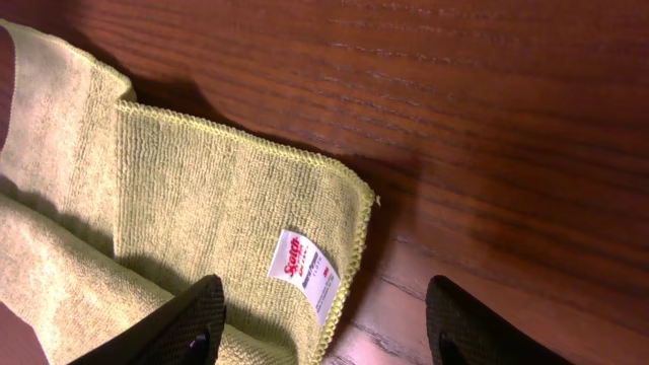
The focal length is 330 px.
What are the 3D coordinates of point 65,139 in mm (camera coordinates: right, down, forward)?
(-170, -28, 216)

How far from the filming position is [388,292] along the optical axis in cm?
12.8

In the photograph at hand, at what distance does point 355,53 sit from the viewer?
130 mm

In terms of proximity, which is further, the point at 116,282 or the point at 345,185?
the point at 116,282

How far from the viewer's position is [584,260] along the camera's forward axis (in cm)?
10.1

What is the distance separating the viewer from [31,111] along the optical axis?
0.23 metres

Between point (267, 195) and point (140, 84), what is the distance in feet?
0.35

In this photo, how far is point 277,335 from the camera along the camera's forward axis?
0.15 m

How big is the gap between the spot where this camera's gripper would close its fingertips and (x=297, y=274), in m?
0.05

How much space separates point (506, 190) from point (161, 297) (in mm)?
162

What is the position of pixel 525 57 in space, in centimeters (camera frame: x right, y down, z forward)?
(6.6, -4.0, 10.5)

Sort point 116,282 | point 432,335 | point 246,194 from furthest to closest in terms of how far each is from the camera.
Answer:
point 116,282 → point 246,194 → point 432,335

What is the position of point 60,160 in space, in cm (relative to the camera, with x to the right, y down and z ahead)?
(-17.7, -1.4, 22.1)

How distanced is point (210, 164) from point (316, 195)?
0.06 m

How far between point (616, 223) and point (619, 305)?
2.5cm

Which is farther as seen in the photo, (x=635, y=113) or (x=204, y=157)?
(x=204, y=157)

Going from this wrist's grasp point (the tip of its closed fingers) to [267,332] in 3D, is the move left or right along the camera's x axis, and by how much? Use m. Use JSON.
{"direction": "left", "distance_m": 0.025}

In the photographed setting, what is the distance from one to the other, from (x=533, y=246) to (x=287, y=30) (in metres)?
0.13

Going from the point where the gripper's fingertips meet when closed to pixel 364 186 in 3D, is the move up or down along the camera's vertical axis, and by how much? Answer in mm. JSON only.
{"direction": "up", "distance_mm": 33}

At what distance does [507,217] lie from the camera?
0.359 ft

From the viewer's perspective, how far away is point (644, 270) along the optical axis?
0.10 meters

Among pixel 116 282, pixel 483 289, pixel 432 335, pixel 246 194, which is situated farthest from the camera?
pixel 116 282

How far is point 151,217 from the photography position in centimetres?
17.9

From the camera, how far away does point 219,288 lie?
94 mm

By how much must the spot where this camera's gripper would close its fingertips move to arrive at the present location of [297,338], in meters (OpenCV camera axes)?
(-0.010, 0.034, 0.048)

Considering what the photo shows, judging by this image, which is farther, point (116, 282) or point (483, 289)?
point (116, 282)

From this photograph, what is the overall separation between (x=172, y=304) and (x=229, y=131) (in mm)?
98
